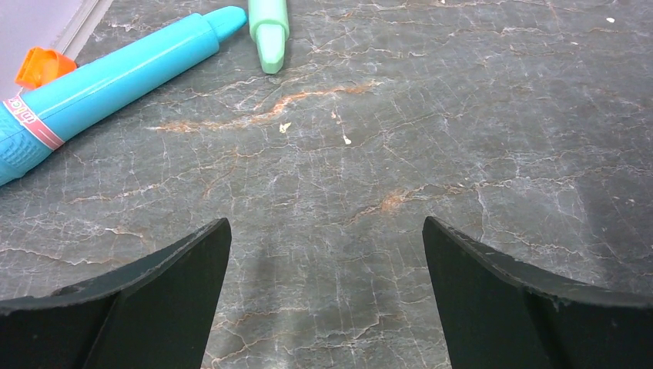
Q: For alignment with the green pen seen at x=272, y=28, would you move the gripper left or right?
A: left
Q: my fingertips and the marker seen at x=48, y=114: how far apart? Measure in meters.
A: 0.198 m
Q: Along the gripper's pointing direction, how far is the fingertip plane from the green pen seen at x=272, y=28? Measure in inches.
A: 7.0 in
